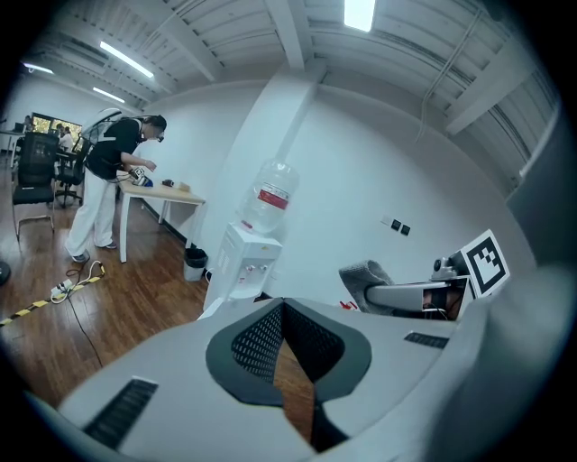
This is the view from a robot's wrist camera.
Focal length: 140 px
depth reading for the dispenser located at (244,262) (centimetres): 74.2
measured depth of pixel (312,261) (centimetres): 134.6
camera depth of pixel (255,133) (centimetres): 118.8
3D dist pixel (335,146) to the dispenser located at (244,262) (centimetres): 139.4
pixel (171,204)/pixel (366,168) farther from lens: pixel (171,204)
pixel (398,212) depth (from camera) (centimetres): 113.0
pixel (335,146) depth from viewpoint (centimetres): 125.6
